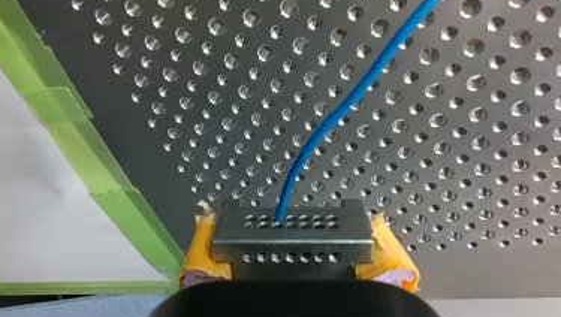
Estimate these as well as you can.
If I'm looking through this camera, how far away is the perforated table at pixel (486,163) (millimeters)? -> 262
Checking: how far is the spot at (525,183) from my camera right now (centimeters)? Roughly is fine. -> 27
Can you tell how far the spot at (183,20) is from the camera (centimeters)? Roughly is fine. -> 24
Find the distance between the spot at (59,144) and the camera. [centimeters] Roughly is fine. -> 32
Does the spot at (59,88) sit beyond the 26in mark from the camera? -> No
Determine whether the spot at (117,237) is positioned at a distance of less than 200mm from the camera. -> No
